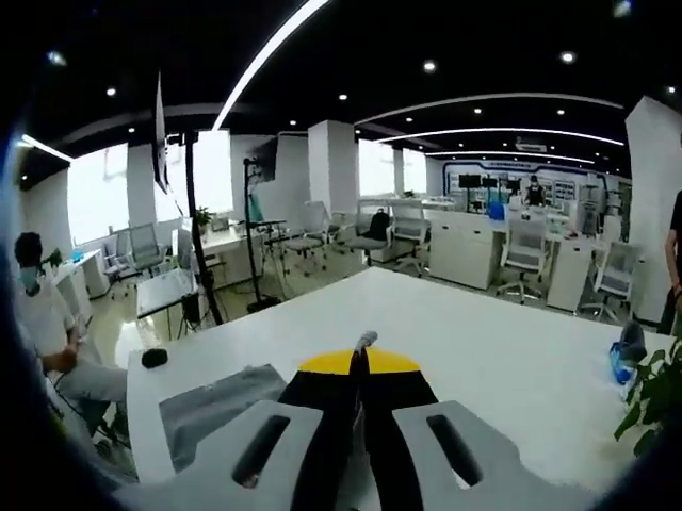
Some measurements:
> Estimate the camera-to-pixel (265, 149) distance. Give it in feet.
5.5
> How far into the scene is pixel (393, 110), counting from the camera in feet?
12.6
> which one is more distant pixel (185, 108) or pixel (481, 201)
pixel (481, 201)
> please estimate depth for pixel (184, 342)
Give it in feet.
1.7
